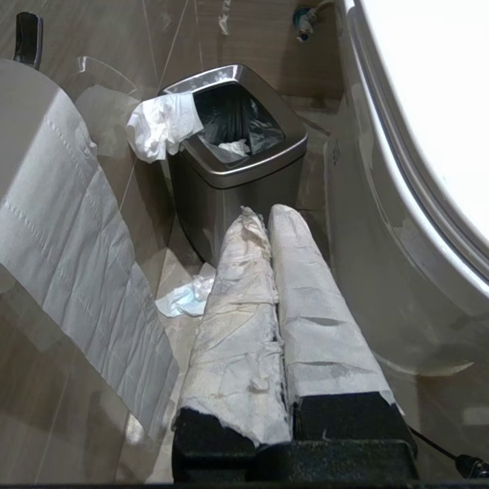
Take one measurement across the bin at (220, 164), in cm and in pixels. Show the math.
Physical size ≈ 20.2 cm
Endpoints: (170, 172), (304, 153)
Size in the image = sqrt((304 - 170)^2 + (172 - 153)^2) = 135 px
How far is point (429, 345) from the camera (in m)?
0.625
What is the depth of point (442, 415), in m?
0.691
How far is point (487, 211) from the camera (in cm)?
35.7
